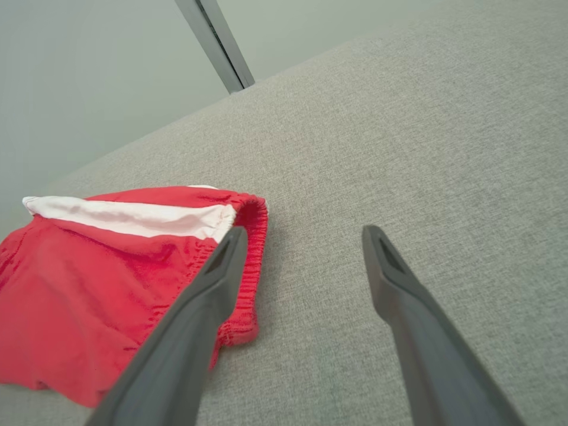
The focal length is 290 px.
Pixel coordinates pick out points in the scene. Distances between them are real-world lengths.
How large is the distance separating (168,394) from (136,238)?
0.177 metres

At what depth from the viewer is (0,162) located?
79.4cm

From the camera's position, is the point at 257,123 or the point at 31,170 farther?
the point at 31,170

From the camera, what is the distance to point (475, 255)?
14.5cm

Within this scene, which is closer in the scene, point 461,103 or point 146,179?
point 461,103

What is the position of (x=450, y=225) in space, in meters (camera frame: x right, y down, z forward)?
(0.092, 0.007, 0.158)

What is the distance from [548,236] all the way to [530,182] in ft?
0.114

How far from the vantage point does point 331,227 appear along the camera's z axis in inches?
7.26

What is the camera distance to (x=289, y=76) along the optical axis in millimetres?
362

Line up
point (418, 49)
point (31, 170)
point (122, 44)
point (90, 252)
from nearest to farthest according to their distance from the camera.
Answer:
point (90, 252)
point (418, 49)
point (122, 44)
point (31, 170)

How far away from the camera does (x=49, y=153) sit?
797 mm

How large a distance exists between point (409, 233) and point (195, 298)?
0.423 ft

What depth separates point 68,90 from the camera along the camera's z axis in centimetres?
68.6

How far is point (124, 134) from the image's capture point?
2.572 feet

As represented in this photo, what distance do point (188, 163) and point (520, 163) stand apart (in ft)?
0.894

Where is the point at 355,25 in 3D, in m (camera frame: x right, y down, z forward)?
(0.161, -0.425, 0.644)

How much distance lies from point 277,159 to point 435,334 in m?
0.199

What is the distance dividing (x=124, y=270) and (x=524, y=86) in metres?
0.316

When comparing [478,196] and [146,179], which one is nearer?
[478,196]

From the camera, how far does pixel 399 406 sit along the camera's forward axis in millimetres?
124

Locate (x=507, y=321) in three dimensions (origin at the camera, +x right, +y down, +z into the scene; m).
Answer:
(0.100, 0.049, 0.125)

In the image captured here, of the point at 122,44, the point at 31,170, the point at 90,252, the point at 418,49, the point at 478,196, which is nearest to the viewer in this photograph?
the point at 478,196

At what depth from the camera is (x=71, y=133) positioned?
76.2cm
